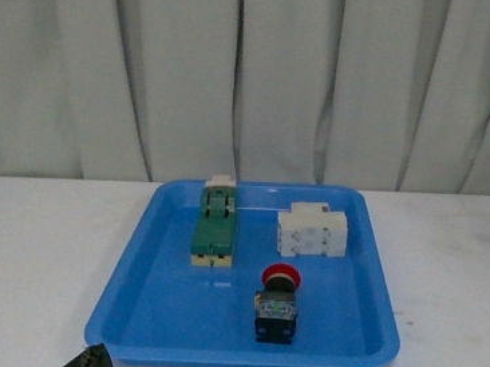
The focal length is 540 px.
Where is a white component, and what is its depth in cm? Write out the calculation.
Location: (312, 232)
Edges: (277, 229), (347, 229)
Size in the image = 347 - 277 = 70 px
Actual size: about 7.7 cm
Distance from the camera = focal length * actual size / size in the image = 540 * 7.7 / 70 = 59.4 cm
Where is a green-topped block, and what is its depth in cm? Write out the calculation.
Location: (213, 223)
Edges: (196, 220), (236, 223)
Size in the image = sqrt((236 - 196)^2 + (223 - 220)^2) = 40 px
Actual size: about 4.5 cm
Distance from the camera = focal length * actual size / size in the image = 540 * 4.5 / 40 = 60.8 cm
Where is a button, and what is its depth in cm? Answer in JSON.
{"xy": [277, 300], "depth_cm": 47.6}
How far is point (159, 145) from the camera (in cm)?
71.1
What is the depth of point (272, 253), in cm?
60.8
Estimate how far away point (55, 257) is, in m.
0.59
